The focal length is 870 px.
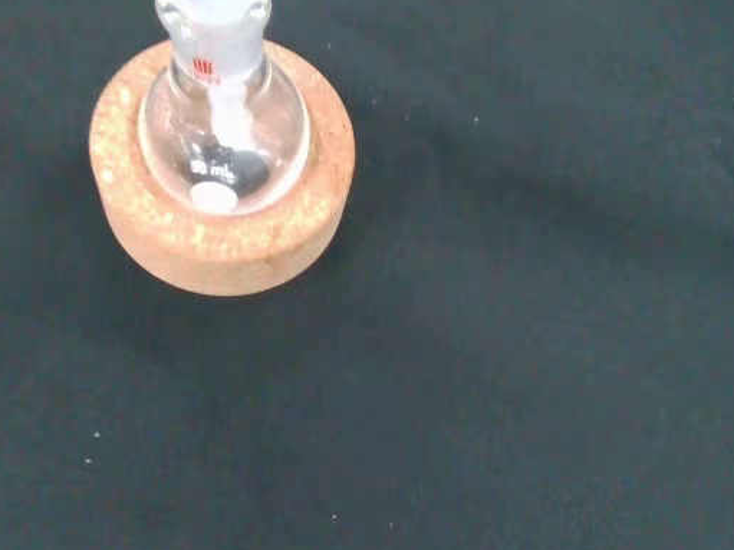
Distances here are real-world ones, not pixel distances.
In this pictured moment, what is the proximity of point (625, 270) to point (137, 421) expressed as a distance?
16.9cm

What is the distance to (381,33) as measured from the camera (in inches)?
12.76

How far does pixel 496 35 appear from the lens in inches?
13.10

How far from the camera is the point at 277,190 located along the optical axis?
259mm

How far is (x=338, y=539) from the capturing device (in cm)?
25.4

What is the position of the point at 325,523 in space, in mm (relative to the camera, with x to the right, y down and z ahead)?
(-12, 72, 256)

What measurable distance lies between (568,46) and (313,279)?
0.457 feet

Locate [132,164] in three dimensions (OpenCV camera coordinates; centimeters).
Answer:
(-6.8, -3.2, 25.5)

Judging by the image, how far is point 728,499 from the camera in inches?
10.99

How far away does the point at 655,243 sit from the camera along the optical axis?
31.0 centimetres

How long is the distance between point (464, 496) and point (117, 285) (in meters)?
0.12

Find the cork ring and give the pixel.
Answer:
(221, 233)

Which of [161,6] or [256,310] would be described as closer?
[161,6]

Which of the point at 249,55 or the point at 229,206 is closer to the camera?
the point at 249,55

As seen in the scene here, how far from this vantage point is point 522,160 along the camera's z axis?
1.029 feet

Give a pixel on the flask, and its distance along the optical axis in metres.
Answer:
(224,140), 0.243 metres

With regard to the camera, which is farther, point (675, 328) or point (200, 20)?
point (675, 328)

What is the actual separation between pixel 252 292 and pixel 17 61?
113 millimetres

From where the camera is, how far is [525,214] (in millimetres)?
305
